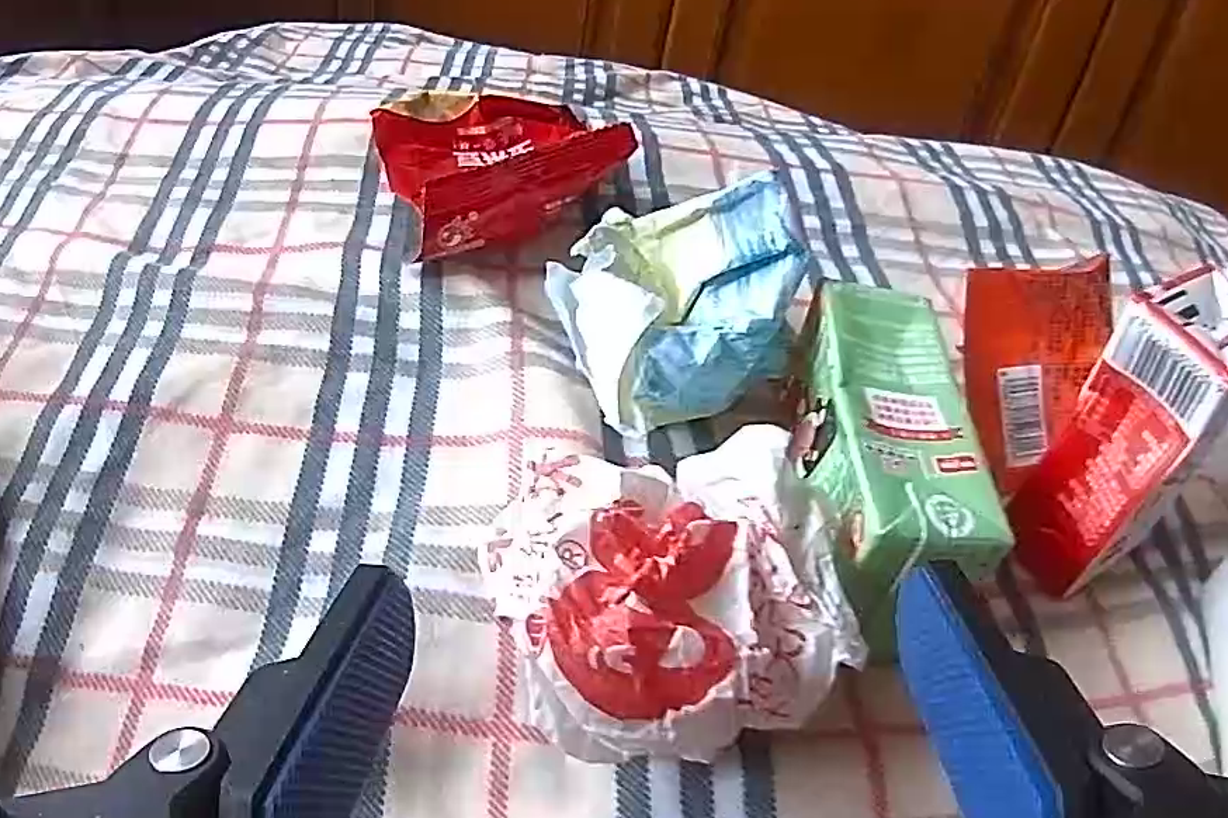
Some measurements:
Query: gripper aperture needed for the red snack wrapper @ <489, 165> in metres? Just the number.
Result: 0.081
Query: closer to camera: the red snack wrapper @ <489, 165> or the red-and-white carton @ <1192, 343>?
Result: red-and-white carton
